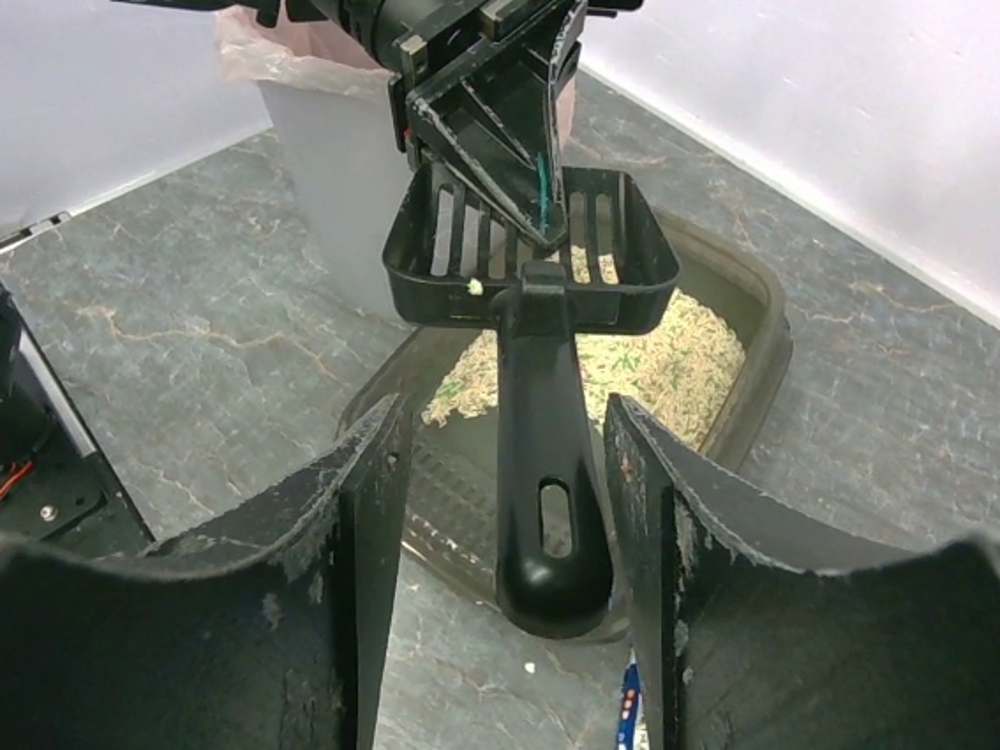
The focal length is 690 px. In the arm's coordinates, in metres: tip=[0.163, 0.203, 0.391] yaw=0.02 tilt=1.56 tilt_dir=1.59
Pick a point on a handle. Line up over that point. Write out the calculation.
Handle: at (547, 470)
Going straight down, the gripper lands at: (506, 433)
Error right in the image ~ 0.009 m
Error up in the image ~ -0.011 m
Image right, in the arm's axes = (cos(yaw), sin(yaw)) = (cos(0.02), sin(0.02)) = (1.000, 0.020)
Image up, in the arm's axes = (-sin(yaw), cos(yaw)) = (-0.020, 1.000)
Move = error right * image right + error up * image up = 0.009 * (1.000, 0.020) + (-0.011) * (-0.020, 1.000) = (0.009, -0.011) m
Target = tip + move = (0.163, 0.203) + (0.009, -0.011) = (0.172, 0.192) m
Length of the move = sqrt(0.009**2 + (-0.011)**2) = 0.014 m
Lined up before the move (within 0.02 m)? 0.014 < 0.02, so yes
